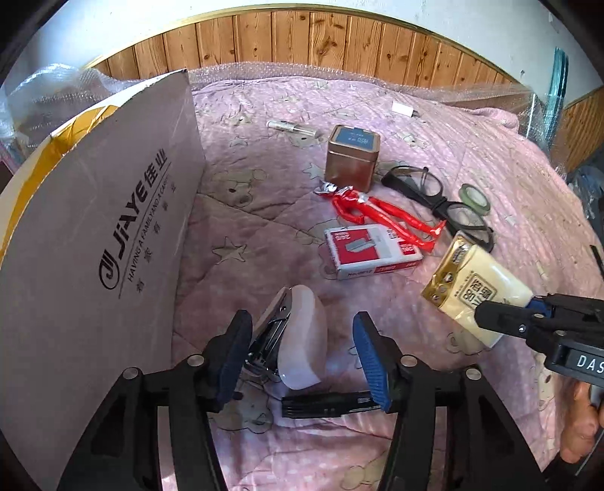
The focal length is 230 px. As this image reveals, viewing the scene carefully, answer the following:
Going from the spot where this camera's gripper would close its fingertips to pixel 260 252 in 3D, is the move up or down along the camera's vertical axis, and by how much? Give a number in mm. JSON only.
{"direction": "up", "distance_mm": 37}

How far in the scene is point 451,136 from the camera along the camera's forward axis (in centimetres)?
34.9

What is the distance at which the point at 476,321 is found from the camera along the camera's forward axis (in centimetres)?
11.9

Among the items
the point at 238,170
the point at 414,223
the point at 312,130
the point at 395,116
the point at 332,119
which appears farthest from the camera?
the point at 395,116

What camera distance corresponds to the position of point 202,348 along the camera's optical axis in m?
0.133

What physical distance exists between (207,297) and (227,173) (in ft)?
0.476

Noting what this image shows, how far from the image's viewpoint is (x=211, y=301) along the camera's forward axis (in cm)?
15.1

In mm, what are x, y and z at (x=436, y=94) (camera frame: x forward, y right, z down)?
(492, 413, -493)

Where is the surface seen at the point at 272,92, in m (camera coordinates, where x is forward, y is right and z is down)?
(0.413, -0.064, -0.357)

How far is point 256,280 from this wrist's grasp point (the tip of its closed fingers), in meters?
0.048

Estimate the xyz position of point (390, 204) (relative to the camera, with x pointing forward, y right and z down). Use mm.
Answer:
(183, 75, -43)

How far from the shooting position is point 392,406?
62mm

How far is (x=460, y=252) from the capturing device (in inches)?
4.94

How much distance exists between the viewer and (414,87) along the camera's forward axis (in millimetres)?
488

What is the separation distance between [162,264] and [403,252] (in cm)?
17.3

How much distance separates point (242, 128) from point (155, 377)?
0.336 m

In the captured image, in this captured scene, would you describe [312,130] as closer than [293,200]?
No

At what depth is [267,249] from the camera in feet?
0.583

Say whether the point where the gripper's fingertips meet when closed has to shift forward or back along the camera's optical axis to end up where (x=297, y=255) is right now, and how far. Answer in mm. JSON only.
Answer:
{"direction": "forward", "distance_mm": 44}

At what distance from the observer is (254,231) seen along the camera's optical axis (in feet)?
0.617

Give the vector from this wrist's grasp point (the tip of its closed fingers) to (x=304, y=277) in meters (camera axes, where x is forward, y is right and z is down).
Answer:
(0.034, 0.002, -0.019)

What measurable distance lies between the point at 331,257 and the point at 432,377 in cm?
12.0

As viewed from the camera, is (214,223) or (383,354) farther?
(214,223)

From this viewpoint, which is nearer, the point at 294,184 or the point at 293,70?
the point at 294,184

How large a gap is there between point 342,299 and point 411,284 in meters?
0.057

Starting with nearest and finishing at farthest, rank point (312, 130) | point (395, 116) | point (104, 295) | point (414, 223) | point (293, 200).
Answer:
point (104, 295) → point (414, 223) → point (293, 200) → point (312, 130) → point (395, 116)

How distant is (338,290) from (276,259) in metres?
0.051
